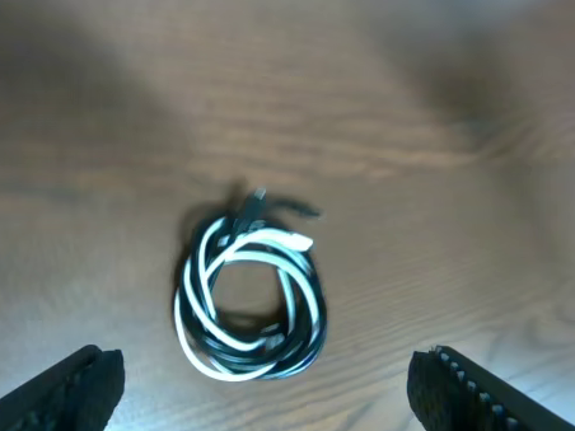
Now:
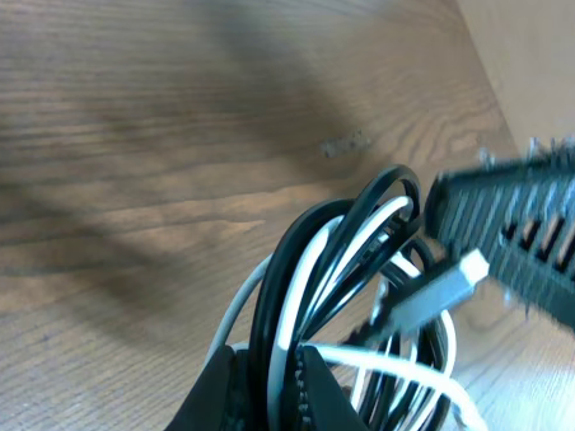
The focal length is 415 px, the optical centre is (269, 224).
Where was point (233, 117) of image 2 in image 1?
[392, 85]
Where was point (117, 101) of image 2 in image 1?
[318, 57]
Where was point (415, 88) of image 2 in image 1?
[547, 90]
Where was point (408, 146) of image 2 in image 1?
[530, 141]
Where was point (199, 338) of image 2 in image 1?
[347, 243]
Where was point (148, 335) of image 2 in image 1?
[316, 228]
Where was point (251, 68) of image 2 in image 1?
[411, 48]
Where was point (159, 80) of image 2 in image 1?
[346, 47]
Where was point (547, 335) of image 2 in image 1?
out of view
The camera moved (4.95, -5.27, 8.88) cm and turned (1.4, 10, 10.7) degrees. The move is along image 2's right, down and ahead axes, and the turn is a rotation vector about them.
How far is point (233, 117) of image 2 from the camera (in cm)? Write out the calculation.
Same point in image 1: (392, 85)
Lens distortion: small
Corrected for the turn = (392, 85) rotated by (-1.4, -10, -10.7) degrees = (290, 87)
Parallax in x = 290 − 233 = 57 px
Pixels from centre = 290 − 269 = 21 px
Depth = (focal length × move right − pixels from centre × move ahead) ÷ parallax = (415 × 4.95 − 21 × 8.88) ÷ 57 = (2054.25 − 186.48) ÷ 57 = 1867.77 ÷ 57 = 32.8 cm
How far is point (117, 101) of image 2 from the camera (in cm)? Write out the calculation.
Same point in image 1: (318, 57)
Lens distortion: small
Corrected for the turn = (318, 57) rotated by (-1.4, -10, -10.7) degrees = (215, 69)
Parallax in x = 215 − 117 = 98 px
Pixels from centre = 215 − 269 = -54 px
Depth = (focal length × move right − pixels from centre × move ahead) ÷ parallax = (415 × 4.95 − (-54) × 8.88) ÷ 98 = (2054.25 − (-479.52)) ÷ 98 = 2533.77 ÷ 98 = 25.9 cm
